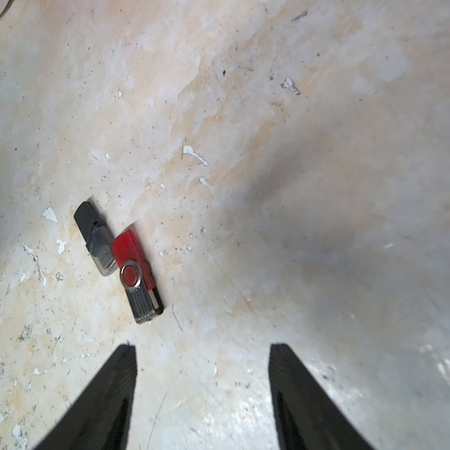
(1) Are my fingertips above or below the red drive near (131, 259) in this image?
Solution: Below.
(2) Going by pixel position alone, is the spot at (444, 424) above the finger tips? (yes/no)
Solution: No.
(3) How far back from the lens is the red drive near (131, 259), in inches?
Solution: About 6.8 inches.
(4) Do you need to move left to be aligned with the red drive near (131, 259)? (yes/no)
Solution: Yes.
